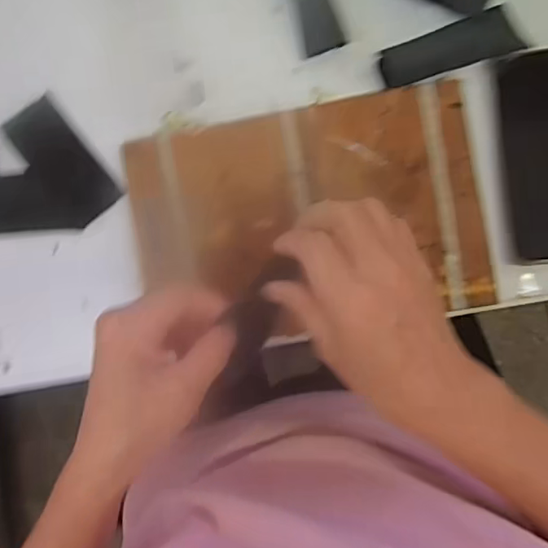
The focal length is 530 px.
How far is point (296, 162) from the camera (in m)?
0.418
